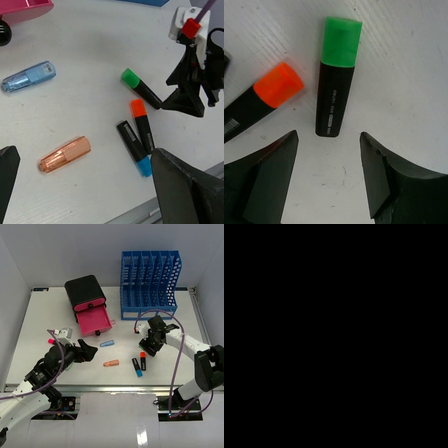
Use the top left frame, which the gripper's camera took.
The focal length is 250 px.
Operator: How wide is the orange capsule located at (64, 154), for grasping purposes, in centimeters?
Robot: 2.4 centimeters
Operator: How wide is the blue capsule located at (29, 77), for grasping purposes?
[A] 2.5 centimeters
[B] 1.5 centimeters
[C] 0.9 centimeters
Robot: [A] 2.5 centimeters
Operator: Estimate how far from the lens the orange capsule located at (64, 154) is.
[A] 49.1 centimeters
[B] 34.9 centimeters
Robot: [B] 34.9 centimeters
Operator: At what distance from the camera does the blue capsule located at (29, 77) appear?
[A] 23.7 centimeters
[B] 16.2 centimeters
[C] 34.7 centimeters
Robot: [C] 34.7 centimeters
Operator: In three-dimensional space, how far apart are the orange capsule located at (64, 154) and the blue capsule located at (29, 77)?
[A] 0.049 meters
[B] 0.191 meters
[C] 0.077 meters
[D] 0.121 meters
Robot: [D] 0.121 meters
